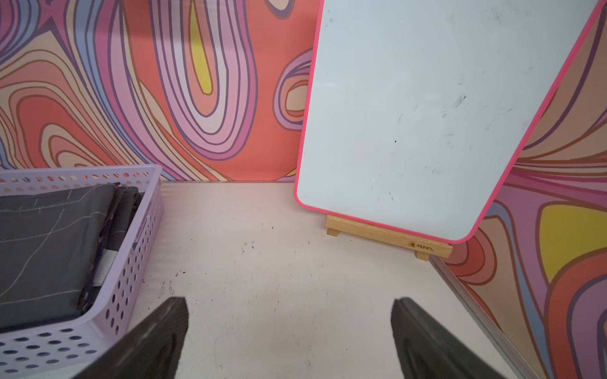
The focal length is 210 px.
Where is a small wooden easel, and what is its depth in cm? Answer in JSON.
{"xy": [387, 236], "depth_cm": 34.6}
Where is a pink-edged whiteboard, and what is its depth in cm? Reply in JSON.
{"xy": [427, 114], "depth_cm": 28.1}
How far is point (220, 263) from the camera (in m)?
0.323
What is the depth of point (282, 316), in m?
0.274
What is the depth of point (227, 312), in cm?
26.8
